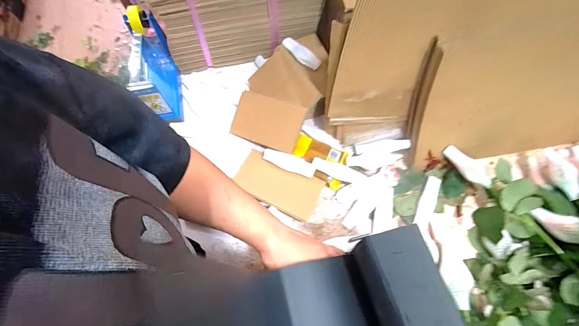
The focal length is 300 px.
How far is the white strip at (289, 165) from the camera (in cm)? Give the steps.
Edges: (263, 152), (314, 172)
Real span: about 9.5 cm
Apparent span = sqrt((314 - 263)^2 + (172 - 152)^2) = 55 px
Distance = focal length * real span / apparent span = 300 * 9.5 / 55 = 51.8 cm
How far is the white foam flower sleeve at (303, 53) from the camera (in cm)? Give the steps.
Edges: (285, 38), (317, 68)
Real span: about 8.1 cm
Apparent span = sqrt((317 - 285)^2 + (68 - 38)^2) = 44 px
Distance = focal length * real span / apparent span = 300 * 8.1 / 44 = 55.2 cm
